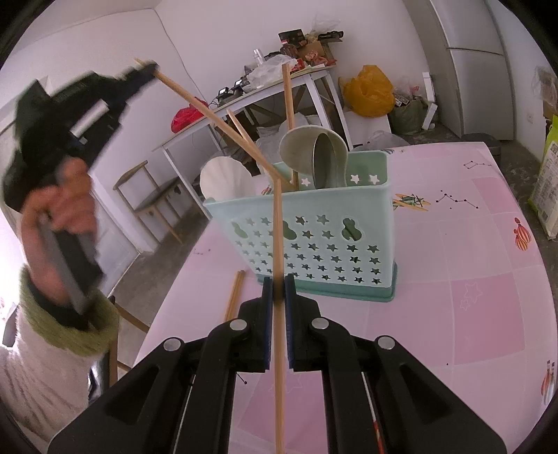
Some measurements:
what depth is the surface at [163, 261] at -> Estimated at 149.6 centimetres.
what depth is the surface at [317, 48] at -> Estimated at 123.3 centimetres.
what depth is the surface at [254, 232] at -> Estimated at 21.1 centimetres.
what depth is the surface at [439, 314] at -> Estimated at 15.5 centimetres.
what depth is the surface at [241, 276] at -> Estimated at 31.7 centimetres.
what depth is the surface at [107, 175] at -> Estimated at 133.5 centimetres.
